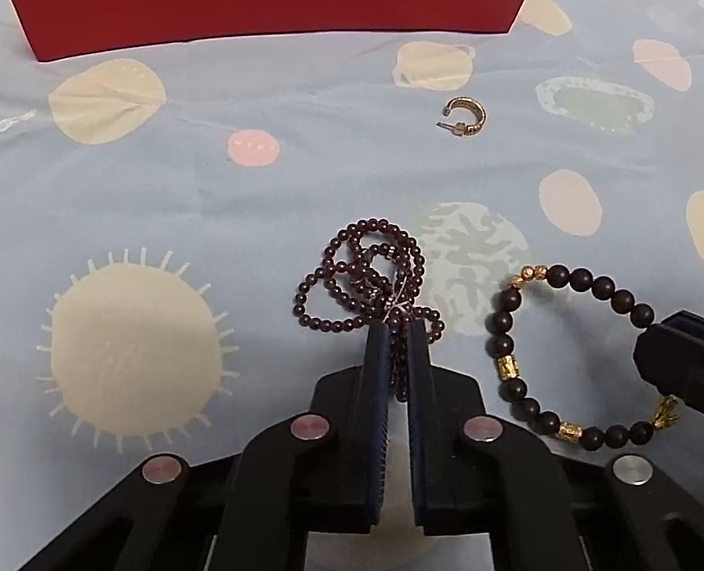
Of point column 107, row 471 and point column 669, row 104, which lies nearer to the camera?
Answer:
Point column 107, row 471 sits closer.
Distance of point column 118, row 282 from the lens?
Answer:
Depth: 14.9 cm.
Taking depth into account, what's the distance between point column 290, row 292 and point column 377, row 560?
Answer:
roughly 8.9 cm
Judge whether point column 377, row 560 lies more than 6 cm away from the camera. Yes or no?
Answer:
Yes.
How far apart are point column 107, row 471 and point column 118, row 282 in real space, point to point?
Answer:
My estimate is 6.2 cm.
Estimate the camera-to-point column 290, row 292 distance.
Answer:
Maybe 15.5 cm.
